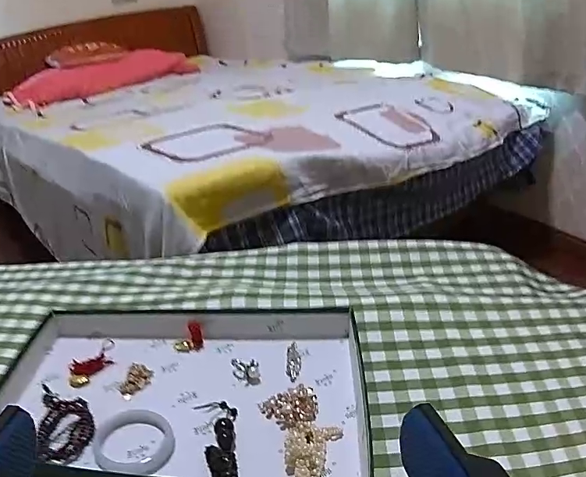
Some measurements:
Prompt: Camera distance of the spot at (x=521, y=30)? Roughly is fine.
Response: ~1.43 metres

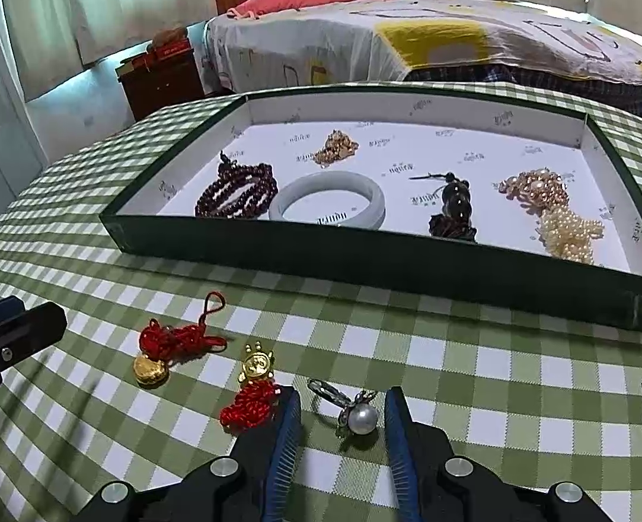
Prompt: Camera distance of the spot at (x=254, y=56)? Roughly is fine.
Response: ~1.10 metres

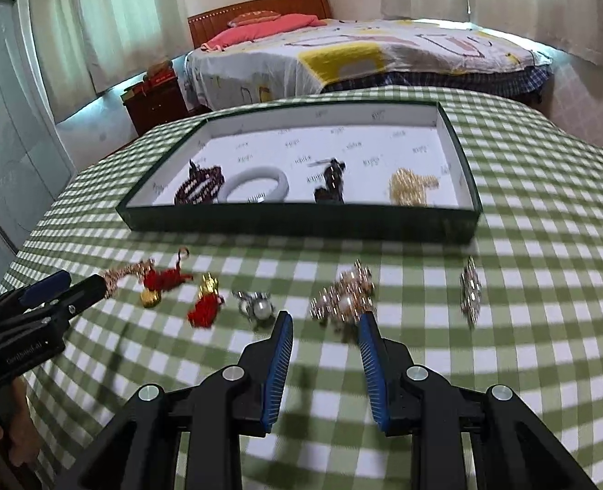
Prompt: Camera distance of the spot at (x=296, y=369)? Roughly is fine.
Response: ~0.15 metres

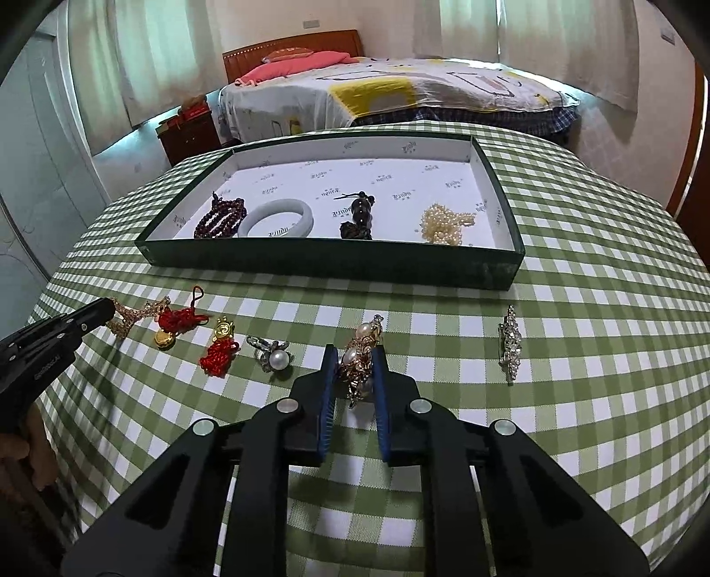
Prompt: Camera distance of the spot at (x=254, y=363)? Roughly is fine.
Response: ~0.15 metres

